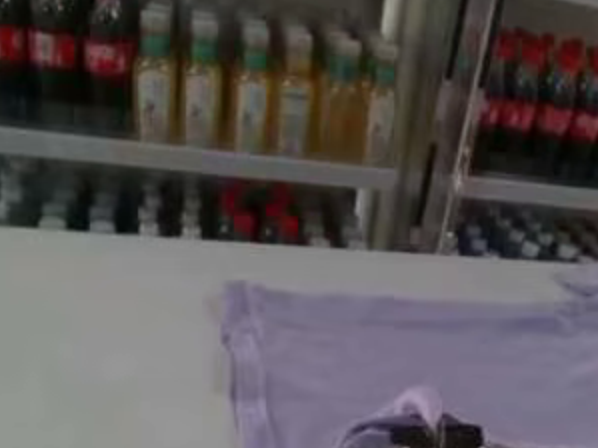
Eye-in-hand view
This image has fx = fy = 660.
> Which object, the surface at (31, 79) or the surface at (515, 341), has more distance to the camera? Format: JSON
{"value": "surface at (31, 79)"}
> Which object, the surface at (443, 319) or the surface at (159, 389), has more distance to the camera? Format: JSON
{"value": "surface at (443, 319)"}
> Which object, the surface at (313, 55) or the surface at (151, 175), has more distance to the camera? Format: JSON
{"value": "surface at (151, 175)"}
> I want to know how far the surface at (159, 315) is from the camera. Report lengths in cm. Format: JSON
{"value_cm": 47.4}
> Please estimate how far the surface at (151, 175) lies from the surface at (159, 389). Report lengths in cm. Format: JSON
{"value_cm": 95.7}
